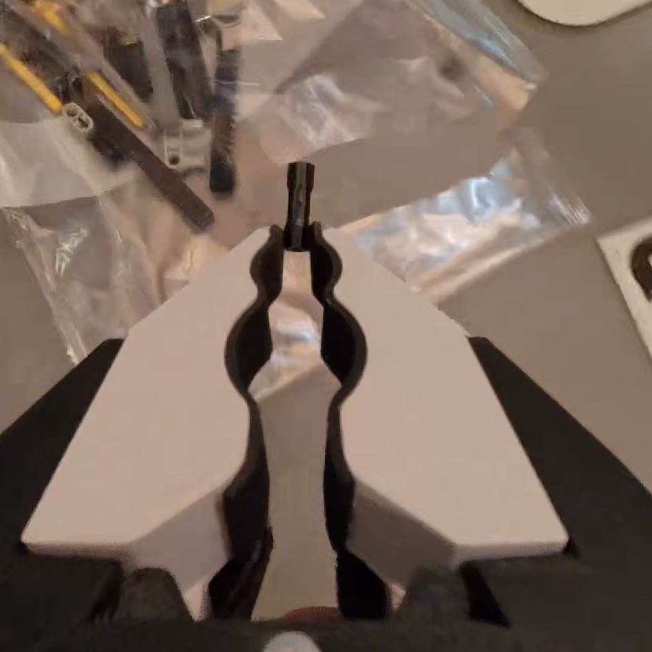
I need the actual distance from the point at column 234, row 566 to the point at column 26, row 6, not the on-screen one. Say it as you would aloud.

two hundred fifty-one millimetres

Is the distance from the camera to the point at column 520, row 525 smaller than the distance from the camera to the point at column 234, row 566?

yep

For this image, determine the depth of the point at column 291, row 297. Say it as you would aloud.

two hundred twenty-three millimetres

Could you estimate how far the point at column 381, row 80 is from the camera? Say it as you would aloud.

two hundred thirty millimetres

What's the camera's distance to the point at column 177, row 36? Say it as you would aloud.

two hundred twenty-eight millimetres

